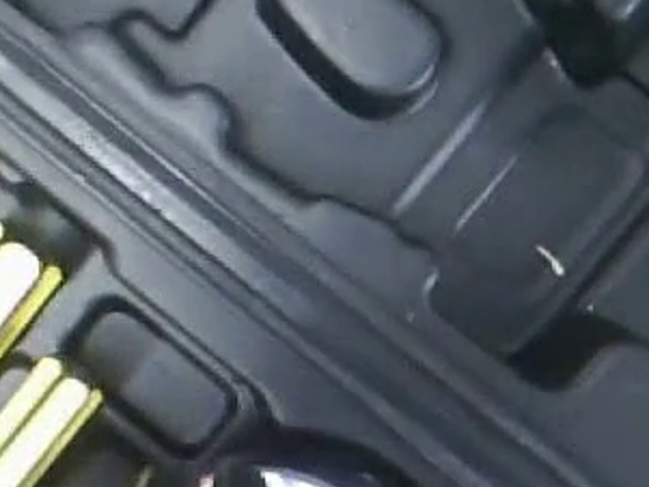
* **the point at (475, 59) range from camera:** 20 cm
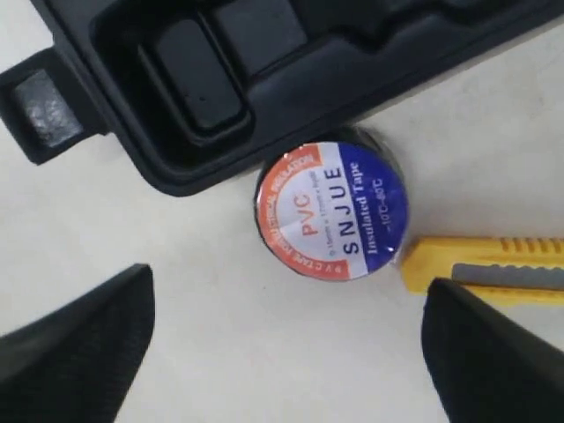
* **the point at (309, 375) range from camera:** 19 cm
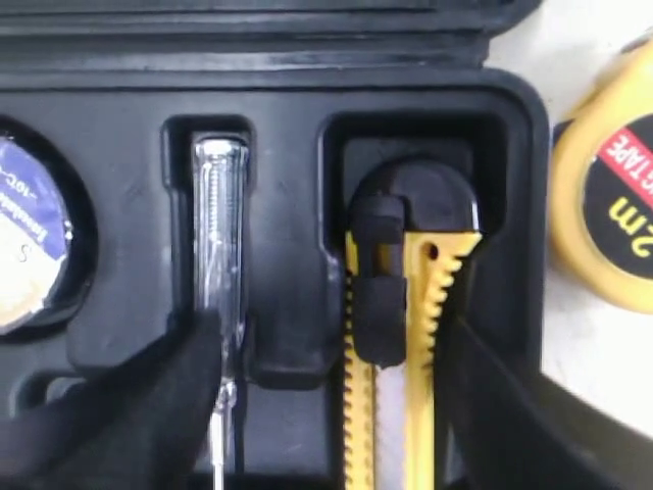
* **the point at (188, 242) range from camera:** 13 cm
